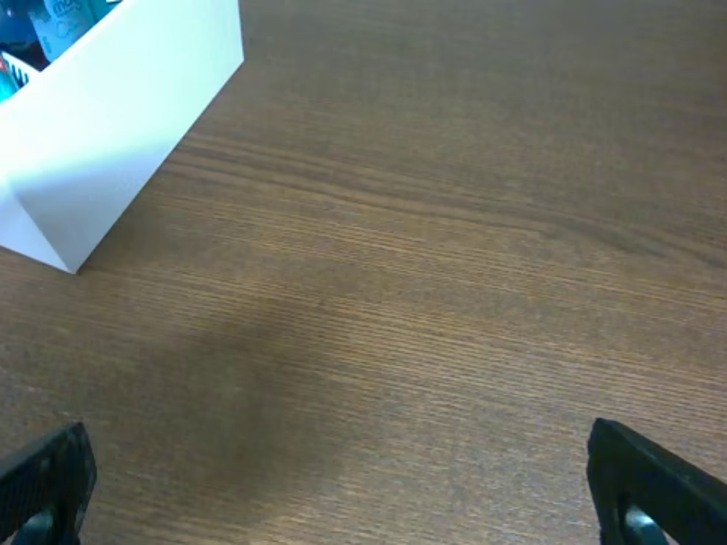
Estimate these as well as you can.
The point at (670, 177) and the point at (141, 61) differ in depth, and the closer of them is the point at (141, 61).
The point at (126, 297) and the point at (332, 476) differ in depth, and the closer of them is the point at (332, 476).
The point at (411, 403) and the point at (200, 120) differ in depth, and the closer of them is the point at (411, 403).
The estimated depth of the point at (415, 430) from the camera is 0.214 metres.
